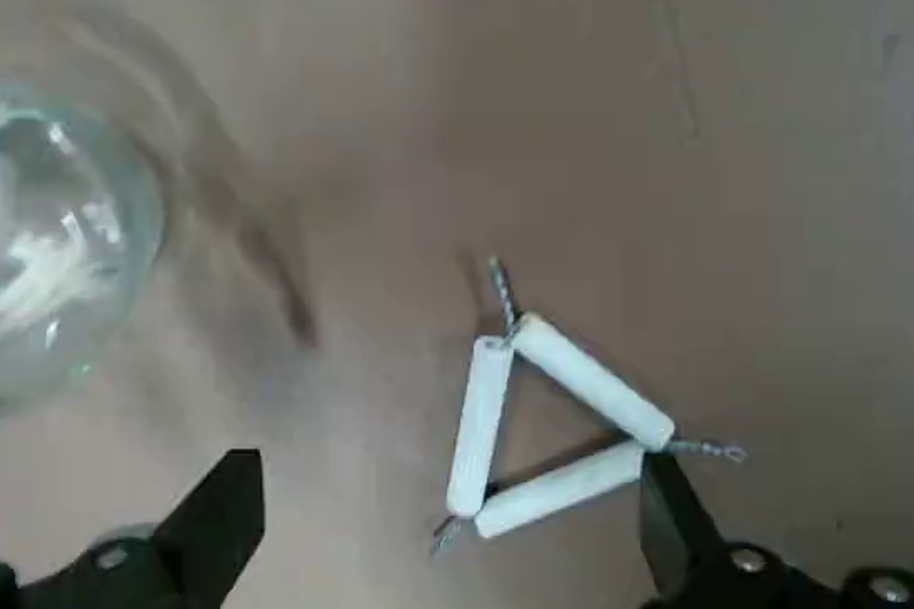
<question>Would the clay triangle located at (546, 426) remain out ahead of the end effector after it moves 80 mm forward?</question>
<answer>No</answer>
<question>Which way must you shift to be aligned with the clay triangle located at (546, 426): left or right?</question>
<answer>Right</answer>
